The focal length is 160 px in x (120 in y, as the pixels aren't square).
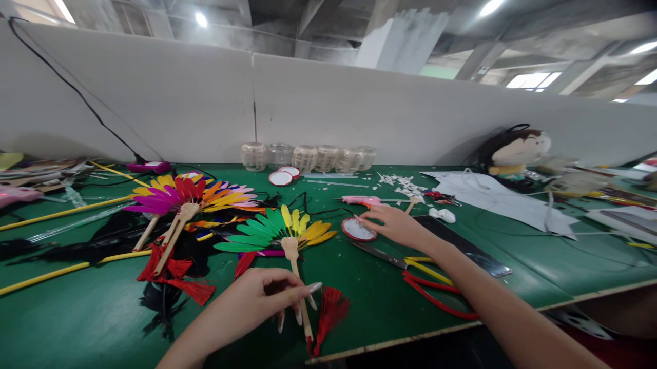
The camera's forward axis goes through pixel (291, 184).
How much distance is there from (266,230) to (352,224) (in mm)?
192

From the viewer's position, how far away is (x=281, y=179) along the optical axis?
49.9cm

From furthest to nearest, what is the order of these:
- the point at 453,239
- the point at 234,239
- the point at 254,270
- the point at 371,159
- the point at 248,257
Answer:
the point at 371,159, the point at 453,239, the point at 234,239, the point at 248,257, the point at 254,270

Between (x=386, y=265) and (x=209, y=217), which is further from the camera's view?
(x=209, y=217)

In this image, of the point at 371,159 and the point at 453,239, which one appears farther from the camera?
the point at 371,159

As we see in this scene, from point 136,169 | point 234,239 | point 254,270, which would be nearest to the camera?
point 254,270

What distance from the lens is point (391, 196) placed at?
497mm

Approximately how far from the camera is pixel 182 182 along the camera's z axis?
0.380m

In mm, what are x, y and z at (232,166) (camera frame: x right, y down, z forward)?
(-216, -86, 593)

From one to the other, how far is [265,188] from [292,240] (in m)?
0.225

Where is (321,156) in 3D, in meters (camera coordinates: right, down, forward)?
(0.104, -0.126, 0.561)

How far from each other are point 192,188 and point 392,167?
0.787 metres

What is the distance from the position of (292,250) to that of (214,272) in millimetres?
127

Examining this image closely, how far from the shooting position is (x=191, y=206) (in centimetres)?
32.7

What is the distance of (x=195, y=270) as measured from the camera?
0.248 meters

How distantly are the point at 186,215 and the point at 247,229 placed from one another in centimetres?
12.2

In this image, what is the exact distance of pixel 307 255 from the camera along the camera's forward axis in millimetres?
284

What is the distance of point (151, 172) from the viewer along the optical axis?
49.6cm

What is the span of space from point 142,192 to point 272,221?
1.022ft

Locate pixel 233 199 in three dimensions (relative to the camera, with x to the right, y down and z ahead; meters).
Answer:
(-0.139, 0.049, 0.387)

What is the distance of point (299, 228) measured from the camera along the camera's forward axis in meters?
0.328

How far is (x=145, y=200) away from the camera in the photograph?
1.078 feet

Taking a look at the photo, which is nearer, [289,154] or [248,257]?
[248,257]
